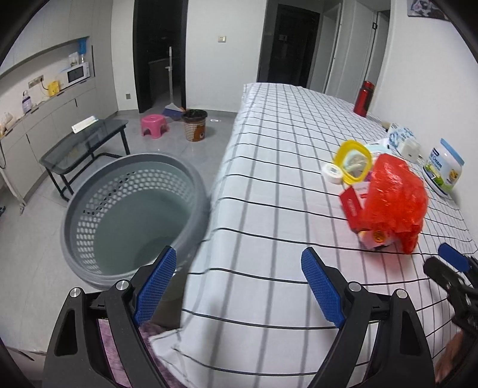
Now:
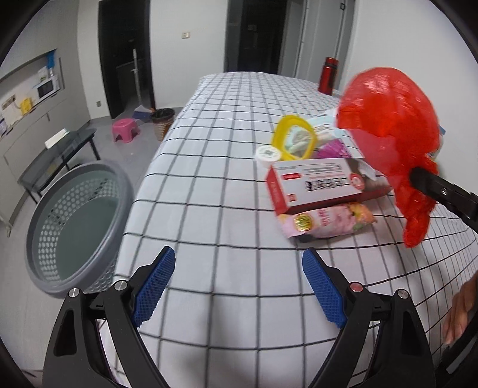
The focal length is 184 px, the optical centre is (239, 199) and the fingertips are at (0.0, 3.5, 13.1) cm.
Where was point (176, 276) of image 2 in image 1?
[278, 268]
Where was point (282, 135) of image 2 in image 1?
[342, 156]
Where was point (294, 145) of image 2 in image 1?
[350, 165]
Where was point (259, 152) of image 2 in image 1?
[326, 168]
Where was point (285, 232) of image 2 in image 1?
[364, 241]
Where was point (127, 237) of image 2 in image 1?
[222, 232]
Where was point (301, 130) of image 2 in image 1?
[358, 154]
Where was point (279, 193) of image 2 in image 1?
[357, 208]
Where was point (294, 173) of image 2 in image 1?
[365, 193]
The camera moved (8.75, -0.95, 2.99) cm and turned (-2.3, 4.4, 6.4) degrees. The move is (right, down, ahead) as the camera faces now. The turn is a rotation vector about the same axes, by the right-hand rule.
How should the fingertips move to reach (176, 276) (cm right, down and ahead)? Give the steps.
In image 1: (278, 268)
Lens distortion: too large to triangulate
Depth ≈ 14.4 cm
Right of the camera ≈ -5.5 cm
Down from the camera ≈ 6.7 cm
Offset = (right, down, depth) - fingertips = (-5.5, 6.7, 14.4) - (0.0, 3.5, 13.1) = (-5.5, 3.2, 1.3) cm
Is that point where the fingertips would close? no
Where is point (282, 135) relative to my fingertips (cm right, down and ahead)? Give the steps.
In image 1: (342, 156)
Lens distortion: too large to triangulate
Depth ≈ 26.3 cm
Right of the camera ≈ 6.6 cm
Down from the camera ≈ -9.8 cm
Offset = (right, down, depth) - fingertips = (6.6, -9.8, 26.3) - (0.0, 3.5, 13.1) = (6.6, -13.3, 13.2) cm
Is that point where the fingertips would close? no
